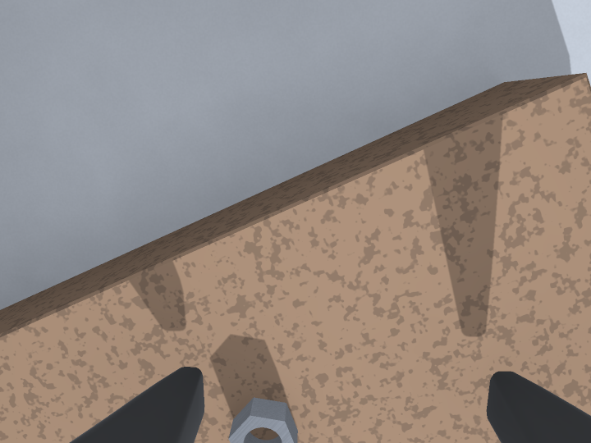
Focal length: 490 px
Prompt: What's the length of the vector from the nut at (263, 417) to point (411, 272) (centimetres)? Roughly is fine.
Response: 5 cm.

Prompt: Taking the box at (344, 290) as the closer one, how much farther is point (351, 91) (centimetres)? Roughly is fine.
Response: 4 cm.

Prompt: Less than 30 cm between the lens and the nut at (263, 417)? Answer yes or no.
Response: Yes.

Prompt: What depth would a depth sensor at the camera report for point (325, 427) (centimetres)? Roughly is fine.
Response: 14 cm.

Prompt: From where this photo was taken, how far away is point (25, 349) (centimetres)? Roughly is fine.
Response: 14 cm.

